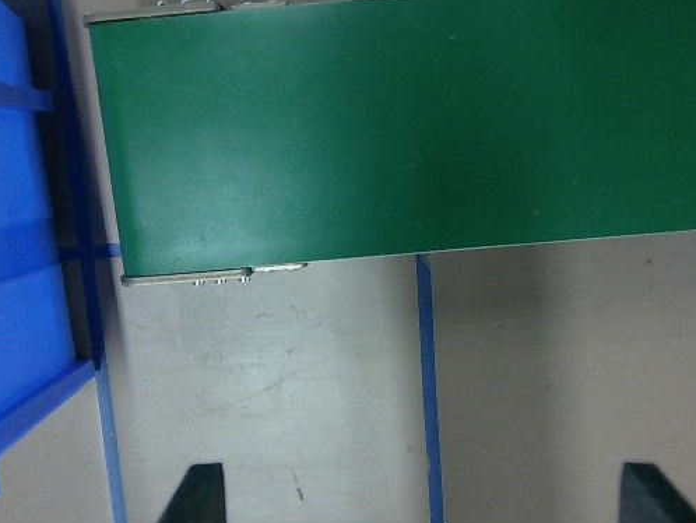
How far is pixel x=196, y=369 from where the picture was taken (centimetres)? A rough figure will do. It's 48 centimetres away.
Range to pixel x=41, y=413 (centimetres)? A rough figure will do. It's roughly 41 centimetres from the lens.
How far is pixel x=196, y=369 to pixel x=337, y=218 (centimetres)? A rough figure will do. Roughly 17 centimetres in a straight line.
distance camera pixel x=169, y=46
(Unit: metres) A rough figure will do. About 0.38 metres.
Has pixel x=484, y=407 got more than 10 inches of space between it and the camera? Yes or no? Yes
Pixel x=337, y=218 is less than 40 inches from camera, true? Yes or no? Yes
